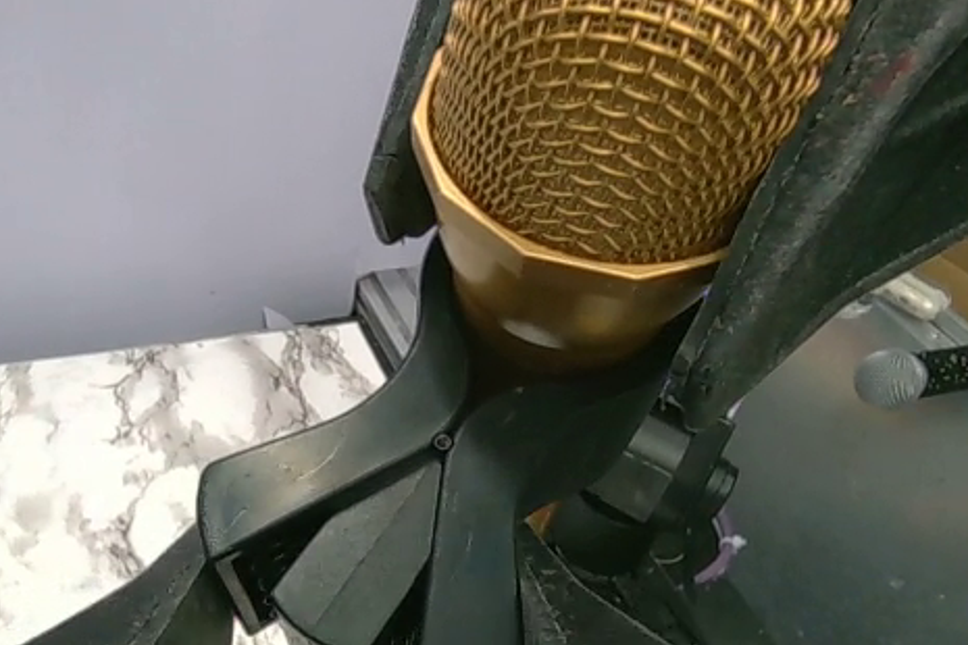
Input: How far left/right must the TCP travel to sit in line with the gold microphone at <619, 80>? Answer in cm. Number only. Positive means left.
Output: -3.0
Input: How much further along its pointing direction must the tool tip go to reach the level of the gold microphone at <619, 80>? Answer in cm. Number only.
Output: 0.5
